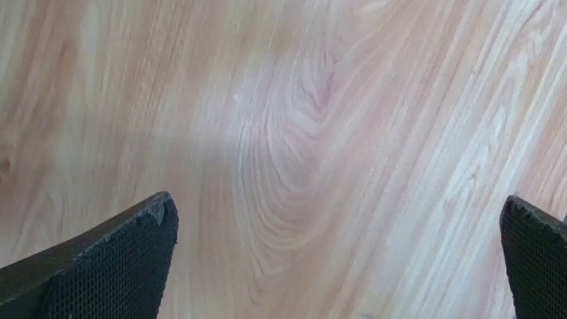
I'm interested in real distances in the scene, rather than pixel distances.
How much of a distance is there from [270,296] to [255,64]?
0.10 m

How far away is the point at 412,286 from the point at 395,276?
15 mm

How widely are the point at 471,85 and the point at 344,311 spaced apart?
0.385 ft

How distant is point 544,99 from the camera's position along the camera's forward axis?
254 millimetres

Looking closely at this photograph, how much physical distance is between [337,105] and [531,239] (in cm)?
10.4

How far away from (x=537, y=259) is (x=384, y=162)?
0.12 meters

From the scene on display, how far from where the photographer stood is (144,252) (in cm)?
13.1

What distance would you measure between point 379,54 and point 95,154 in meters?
0.11

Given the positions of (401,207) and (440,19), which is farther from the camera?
(401,207)

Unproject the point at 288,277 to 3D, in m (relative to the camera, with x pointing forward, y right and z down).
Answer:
(0.238, 0.003, 0.049)

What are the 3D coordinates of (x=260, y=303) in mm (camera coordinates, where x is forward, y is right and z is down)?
(237, -9, 60)

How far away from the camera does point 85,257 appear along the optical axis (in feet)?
0.34

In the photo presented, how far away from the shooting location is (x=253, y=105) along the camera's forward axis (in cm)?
19.9

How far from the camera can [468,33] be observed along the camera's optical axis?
8.71 inches

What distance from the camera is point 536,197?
0.28 metres

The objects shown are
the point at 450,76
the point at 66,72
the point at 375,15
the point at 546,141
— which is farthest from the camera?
the point at 546,141

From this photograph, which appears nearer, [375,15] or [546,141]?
[375,15]

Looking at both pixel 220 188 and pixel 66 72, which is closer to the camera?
pixel 66 72

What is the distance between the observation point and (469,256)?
0.28 m

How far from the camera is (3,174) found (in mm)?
178

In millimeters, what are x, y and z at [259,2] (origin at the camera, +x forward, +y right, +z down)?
(185, -7, -52)

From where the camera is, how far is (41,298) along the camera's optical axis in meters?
0.09

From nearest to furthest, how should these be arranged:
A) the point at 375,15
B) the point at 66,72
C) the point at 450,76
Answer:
the point at 66,72 < the point at 375,15 < the point at 450,76
